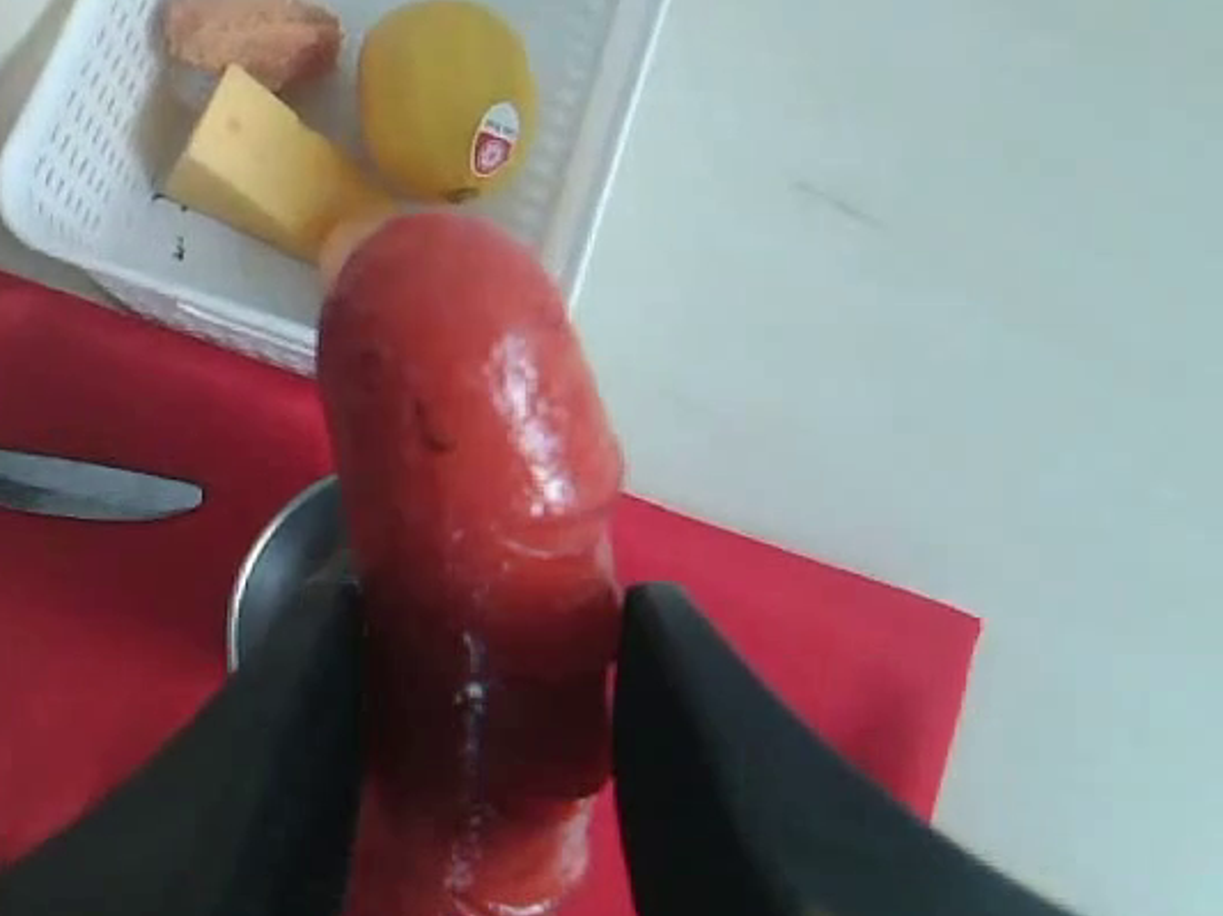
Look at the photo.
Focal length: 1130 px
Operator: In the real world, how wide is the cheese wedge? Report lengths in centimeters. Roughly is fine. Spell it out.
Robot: five centimetres
